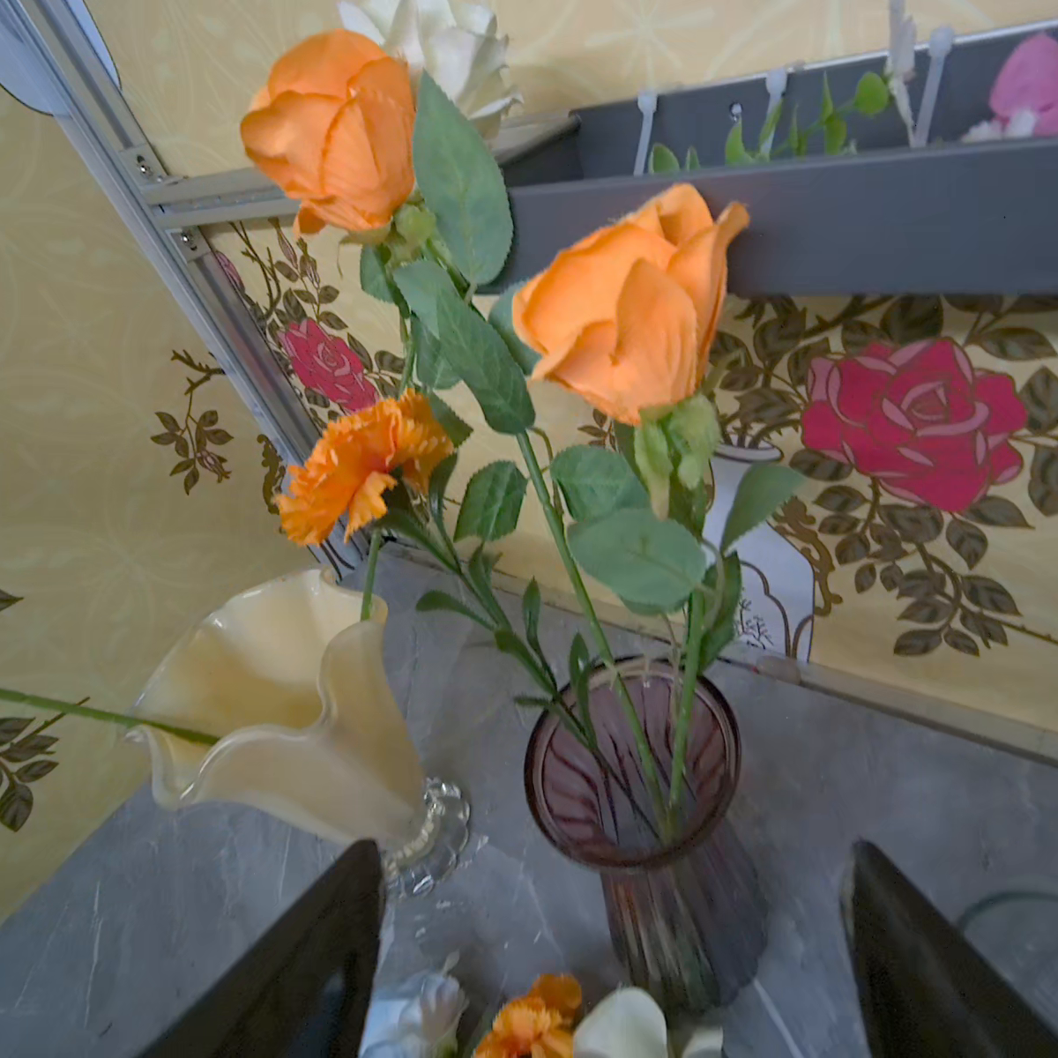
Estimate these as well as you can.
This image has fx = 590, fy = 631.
If I nudge the orange rose located at (615,317) away from the orange marigold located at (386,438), which way does it travel in the photo, left or right?
right
Which edge should a side-to-side scan start from, left or right, if the orange marigold is meant to come ahead of the orange rose located at (615,317)?
left
